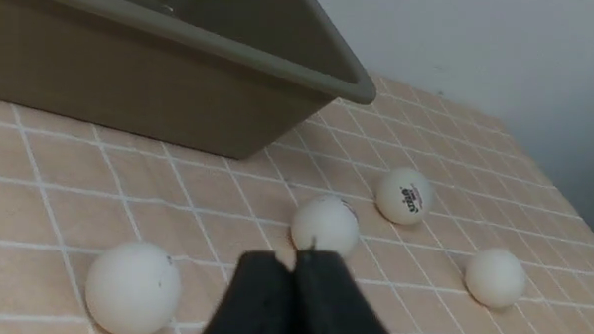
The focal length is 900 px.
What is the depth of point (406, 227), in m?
0.64
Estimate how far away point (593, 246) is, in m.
0.87
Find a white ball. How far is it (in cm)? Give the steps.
Location: (132, 279)
Edges: (85, 289), (180, 289)
Span in pixels = 180 - 85 = 95 px
Actual span ≈ 3.8 cm
Depth = focal length · actual span / span in pixels = 900 · 3.8 / 95 = 36.0 cm
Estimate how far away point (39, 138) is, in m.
0.44
